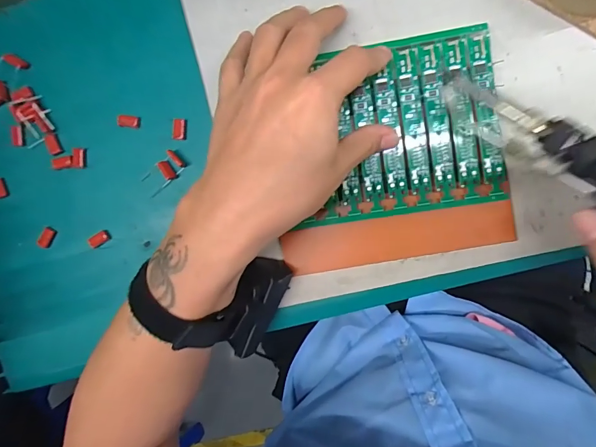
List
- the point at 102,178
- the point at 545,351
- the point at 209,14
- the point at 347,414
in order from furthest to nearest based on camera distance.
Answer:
the point at 545,351, the point at 347,414, the point at 102,178, the point at 209,14

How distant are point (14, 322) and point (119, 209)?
0.439ft

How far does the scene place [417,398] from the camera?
1.150 ft

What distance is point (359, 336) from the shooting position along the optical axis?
0.481 metres

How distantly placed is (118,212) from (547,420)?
37.7cm

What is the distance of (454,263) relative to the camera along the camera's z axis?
0.284m

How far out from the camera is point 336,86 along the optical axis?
0.219 meters

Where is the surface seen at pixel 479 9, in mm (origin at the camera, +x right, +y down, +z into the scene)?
(128, -151, 267)

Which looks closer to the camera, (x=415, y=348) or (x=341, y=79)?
(x=341, y=79)

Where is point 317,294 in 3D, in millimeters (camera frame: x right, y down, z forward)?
(16, 55, 302)

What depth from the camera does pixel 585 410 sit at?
293mm

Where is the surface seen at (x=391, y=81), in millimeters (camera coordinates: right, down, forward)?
(66, -100, 271)

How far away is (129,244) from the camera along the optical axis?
331mm

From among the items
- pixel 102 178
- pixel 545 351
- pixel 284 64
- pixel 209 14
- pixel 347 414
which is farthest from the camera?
pixel 545 351

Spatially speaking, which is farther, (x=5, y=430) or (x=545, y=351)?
(x=545, y=351)

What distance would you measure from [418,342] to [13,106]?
42.2 cm

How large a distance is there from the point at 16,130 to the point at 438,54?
0.326 metres

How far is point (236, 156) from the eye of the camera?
0.213 meters

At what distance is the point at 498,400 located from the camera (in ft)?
1.060

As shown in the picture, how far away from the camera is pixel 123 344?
0.811 ft

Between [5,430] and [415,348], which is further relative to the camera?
[415,348]

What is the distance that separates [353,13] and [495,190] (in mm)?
165

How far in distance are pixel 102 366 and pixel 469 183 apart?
274 mm
